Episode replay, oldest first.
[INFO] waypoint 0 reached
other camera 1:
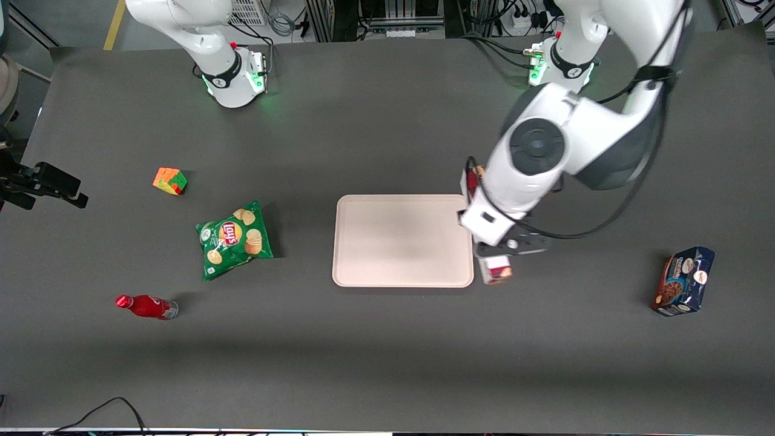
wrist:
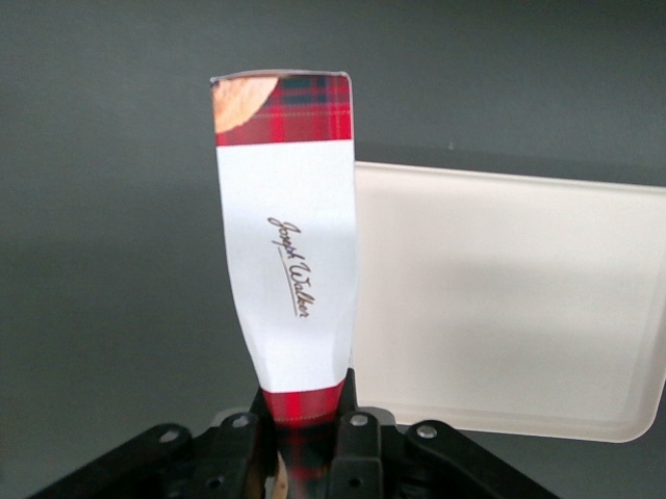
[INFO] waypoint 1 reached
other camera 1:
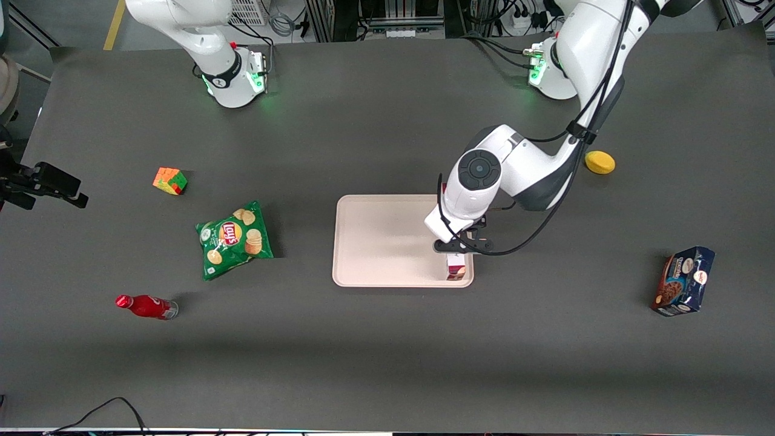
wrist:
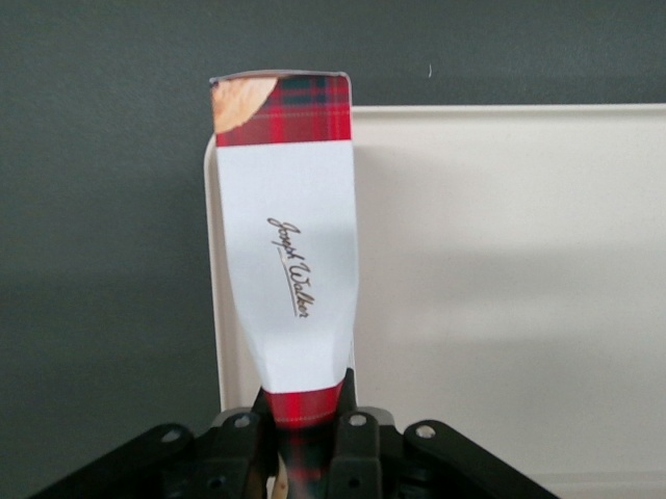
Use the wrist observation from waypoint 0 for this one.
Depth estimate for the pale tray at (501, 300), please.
15.7 in
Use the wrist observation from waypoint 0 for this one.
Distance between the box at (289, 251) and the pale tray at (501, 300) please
13.3 in
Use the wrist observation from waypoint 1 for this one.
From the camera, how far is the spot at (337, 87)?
4.2 in
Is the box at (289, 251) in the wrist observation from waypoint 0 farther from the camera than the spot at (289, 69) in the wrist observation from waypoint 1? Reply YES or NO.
NO
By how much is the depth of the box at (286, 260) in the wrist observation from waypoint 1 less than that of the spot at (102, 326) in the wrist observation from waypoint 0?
11.4 in
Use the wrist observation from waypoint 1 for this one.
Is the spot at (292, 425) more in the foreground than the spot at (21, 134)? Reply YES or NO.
YES
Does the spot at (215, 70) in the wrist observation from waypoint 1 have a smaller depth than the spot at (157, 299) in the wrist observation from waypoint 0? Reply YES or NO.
YES
